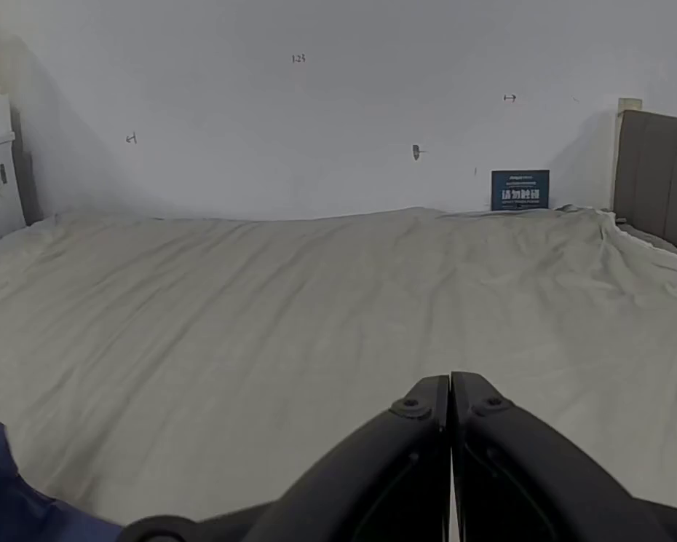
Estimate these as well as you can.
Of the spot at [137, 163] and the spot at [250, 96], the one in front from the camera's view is the spot at [250, 96].
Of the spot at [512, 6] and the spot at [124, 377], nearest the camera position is the spot at [124, 377].
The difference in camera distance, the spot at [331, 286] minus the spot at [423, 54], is -22 cm.
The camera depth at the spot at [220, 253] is 100 cm.
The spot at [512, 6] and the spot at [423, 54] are 29 cm apart.
